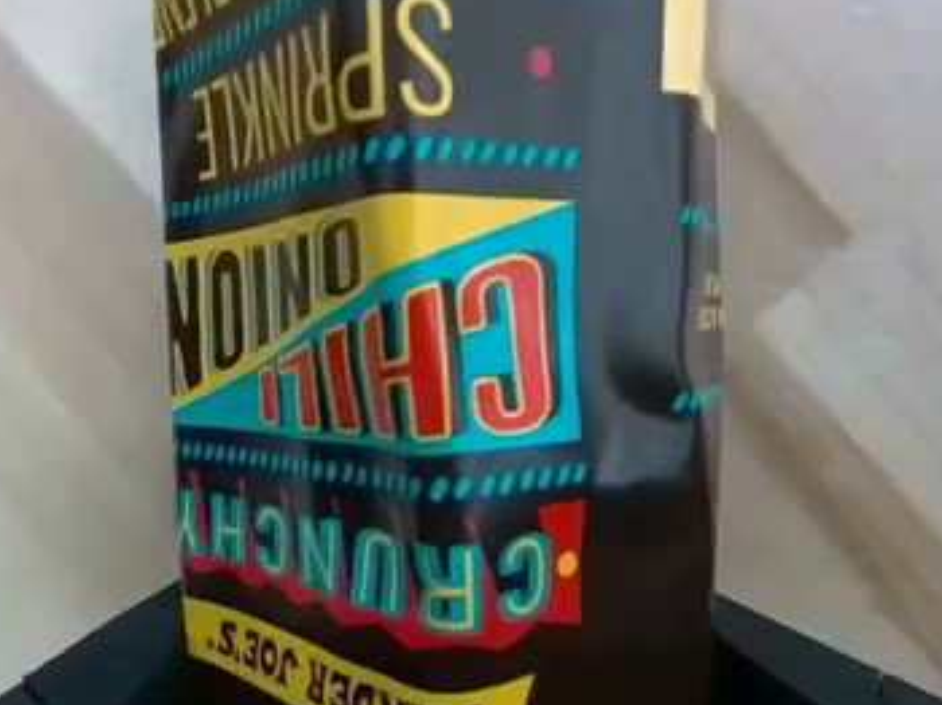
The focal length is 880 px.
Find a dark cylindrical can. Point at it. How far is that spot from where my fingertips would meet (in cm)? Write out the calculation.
Where the fingertips would meet: at (446, 617), depth ≈ 10.9 cm
Dark cylindrical can: at (448, 318), depth ≈ 6.2 cm
Ahead = object depth - fingertip depth = 6.2 - 10.9 = -4.7 cm
Right of the fingertips ≈ -0.4 cm
Down from the fingertips ≈ -2.9 cm
Distance = √(ahead² + right² + down²) = √((-4.7)² + (-0.4)² + (-2.9)²) = 5.5 cm
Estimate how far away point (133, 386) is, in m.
0.118
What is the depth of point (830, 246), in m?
0.100
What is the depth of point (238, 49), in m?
0.070
